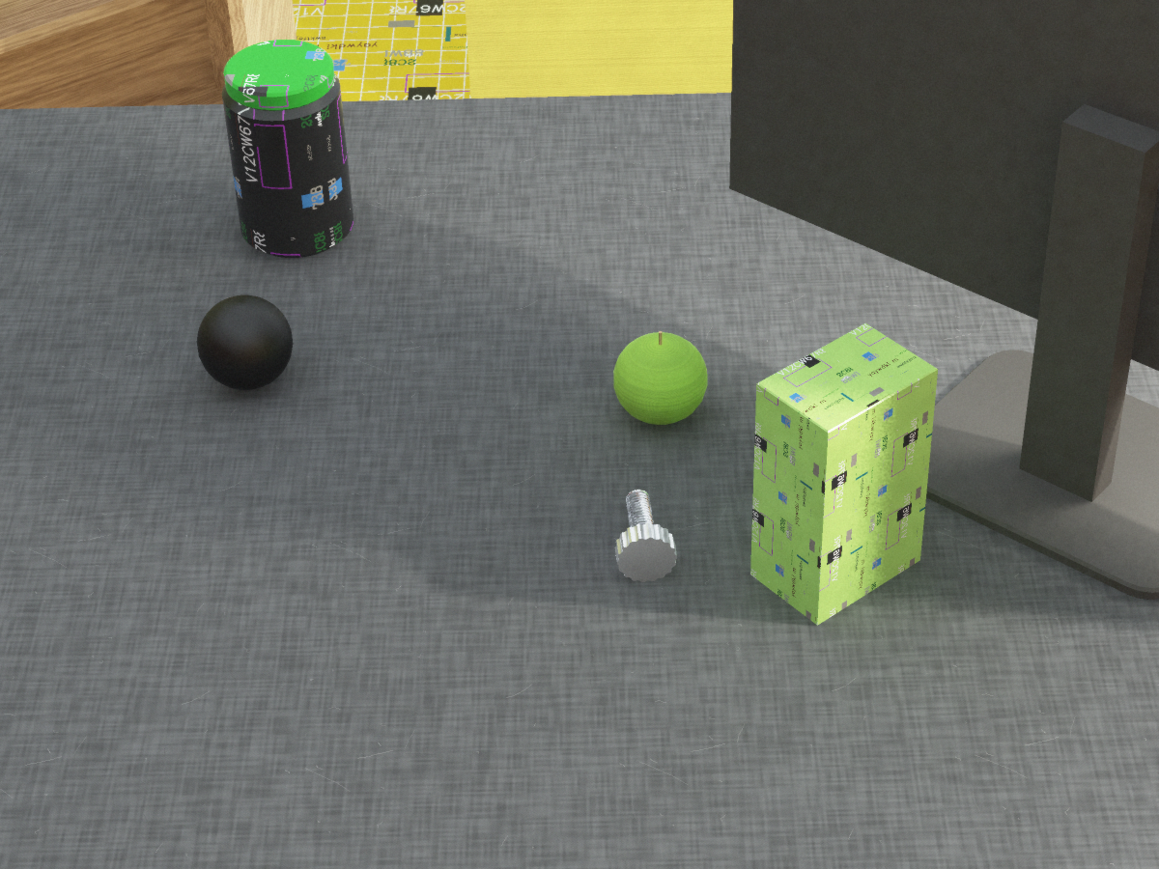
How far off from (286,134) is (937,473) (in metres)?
0.534

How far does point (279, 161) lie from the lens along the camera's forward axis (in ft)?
5.692

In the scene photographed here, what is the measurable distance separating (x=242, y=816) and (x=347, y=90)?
225.3 centimetres

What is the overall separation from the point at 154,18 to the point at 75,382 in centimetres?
126.7

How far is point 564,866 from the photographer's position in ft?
4.375

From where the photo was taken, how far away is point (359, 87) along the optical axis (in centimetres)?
350.0

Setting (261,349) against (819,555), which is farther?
(261,349)

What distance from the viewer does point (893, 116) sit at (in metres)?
1.522

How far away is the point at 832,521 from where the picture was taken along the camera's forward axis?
1428 millimetres

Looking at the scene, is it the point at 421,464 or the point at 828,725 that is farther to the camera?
the point at 421,464

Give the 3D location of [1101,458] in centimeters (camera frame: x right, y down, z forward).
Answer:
(33.7, 1.5, 152.6)

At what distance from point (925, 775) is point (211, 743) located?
0.423 metres

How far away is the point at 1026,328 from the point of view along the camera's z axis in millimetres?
1708

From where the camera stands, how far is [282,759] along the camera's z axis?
1401 millimetres

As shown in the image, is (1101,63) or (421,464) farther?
(421,464)

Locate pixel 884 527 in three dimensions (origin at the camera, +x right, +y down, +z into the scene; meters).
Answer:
(0.189, 0.058, 1.471)

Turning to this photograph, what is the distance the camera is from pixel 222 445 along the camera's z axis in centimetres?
162.7
